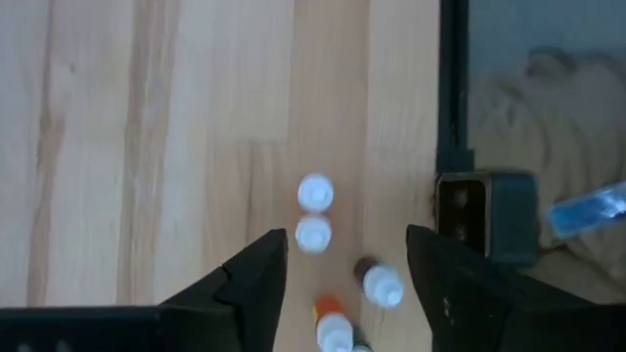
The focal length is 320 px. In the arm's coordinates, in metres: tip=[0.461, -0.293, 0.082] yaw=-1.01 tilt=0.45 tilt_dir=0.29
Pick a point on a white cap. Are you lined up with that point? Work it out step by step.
White cap: pixel (316, 192)
Spot straight below the gripper: (327, 227)
Offset right in the image: about -0.005 m
Offset up in the image: about 0.016 m
Image right, in the arm's axes = (cos(yaw), sin(yaw)) = (cos(-1.01), sin(-1.01)) = (0.532, -0.847)
Image up, in the arm's axes = (-sin(yaw), cos(yaw)) = (0.847, 0.532)
Move = offset right * image right + offset up * image up = -0.005 * (0.532, -0.847) + 0.016 * (0.847, 0.532) = (0.011, 0.013) m
New position = tip + move = (0.461, -0.293) + (0.011, 0.013) = (0.472, -0.280) m
Distance to move = sqrt(0.011^2 + 0.013^2) = 0.017 m
Lined up (within 0.02 m)? 0.017 < 0.02, so yes
